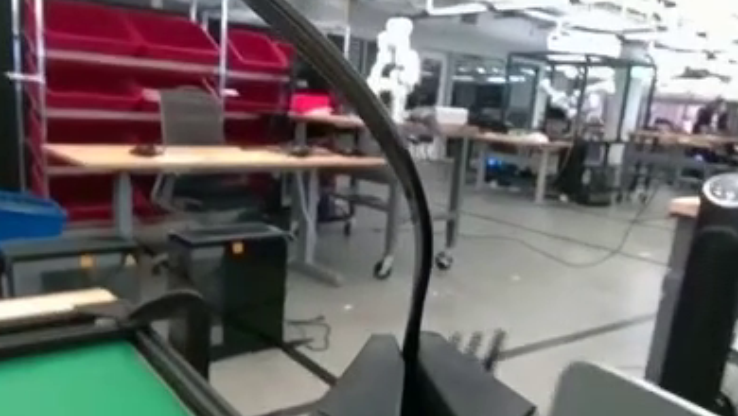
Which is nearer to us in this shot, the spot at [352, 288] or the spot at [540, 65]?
spot at [352, 288]
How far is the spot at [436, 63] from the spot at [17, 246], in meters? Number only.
4.02
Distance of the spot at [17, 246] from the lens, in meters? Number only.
1.99
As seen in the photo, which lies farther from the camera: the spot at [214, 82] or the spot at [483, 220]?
spot at [483, 220]
